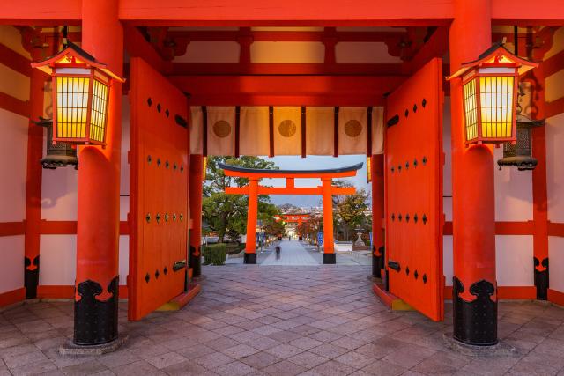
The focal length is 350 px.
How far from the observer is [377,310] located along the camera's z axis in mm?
5191

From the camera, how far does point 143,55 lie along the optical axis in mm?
5008

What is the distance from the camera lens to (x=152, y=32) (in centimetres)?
548

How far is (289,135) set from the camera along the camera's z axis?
7.45 metres

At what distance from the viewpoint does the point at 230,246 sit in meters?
23.6

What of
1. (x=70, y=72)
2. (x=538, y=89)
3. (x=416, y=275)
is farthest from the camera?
(x=538, y=89)

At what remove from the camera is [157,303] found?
4.64 m

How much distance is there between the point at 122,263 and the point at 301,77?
428 cm

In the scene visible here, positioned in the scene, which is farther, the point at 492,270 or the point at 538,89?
the point at 538,89

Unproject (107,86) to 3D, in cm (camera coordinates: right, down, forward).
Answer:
(-177, -103, 356)

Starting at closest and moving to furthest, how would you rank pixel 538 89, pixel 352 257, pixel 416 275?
pixel 416 275 → pixel 538 89 → pixel 352 257

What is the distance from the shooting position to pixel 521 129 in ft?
16.0

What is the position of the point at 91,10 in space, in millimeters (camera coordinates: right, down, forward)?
(-2020, -1885, 3693)

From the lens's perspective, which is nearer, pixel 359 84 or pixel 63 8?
pixel 63 8

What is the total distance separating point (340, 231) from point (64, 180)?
29408 millimetres

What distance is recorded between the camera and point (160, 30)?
5598 mm

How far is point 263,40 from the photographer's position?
19.2 feet

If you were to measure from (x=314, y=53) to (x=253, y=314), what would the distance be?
4.27 metres

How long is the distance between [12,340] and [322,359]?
134 inches

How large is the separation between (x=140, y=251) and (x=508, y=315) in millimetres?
5017

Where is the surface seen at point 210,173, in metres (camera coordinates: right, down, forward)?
(-4.60, -0.90, 22.34)

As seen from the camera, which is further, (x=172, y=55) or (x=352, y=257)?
(x=352, y=257)

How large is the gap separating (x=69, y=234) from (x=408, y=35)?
6.51 m
